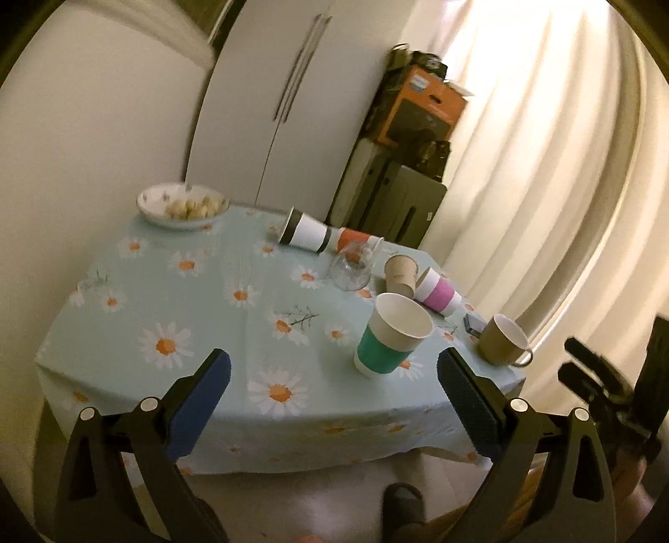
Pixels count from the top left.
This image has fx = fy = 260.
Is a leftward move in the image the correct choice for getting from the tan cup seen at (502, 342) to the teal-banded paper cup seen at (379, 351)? yes
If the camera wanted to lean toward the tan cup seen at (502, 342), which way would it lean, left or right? right
